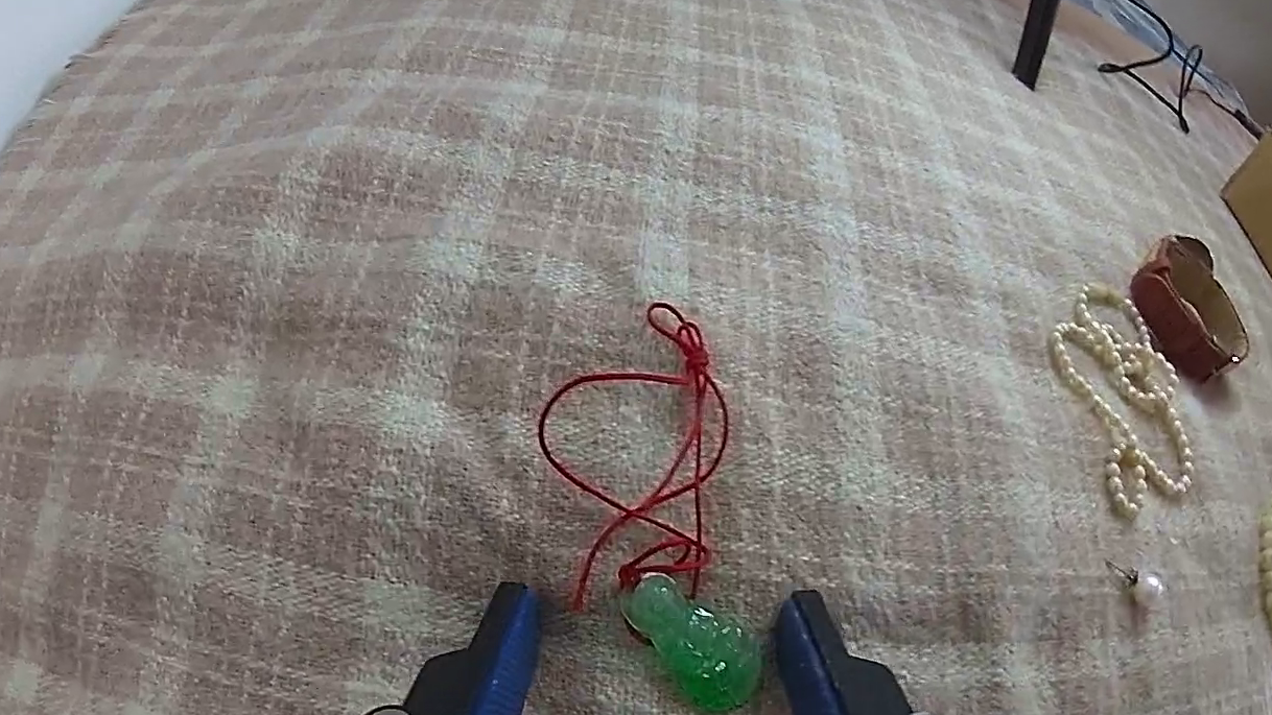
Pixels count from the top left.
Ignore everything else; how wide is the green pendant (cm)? 1.4
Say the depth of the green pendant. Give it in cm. 11.2
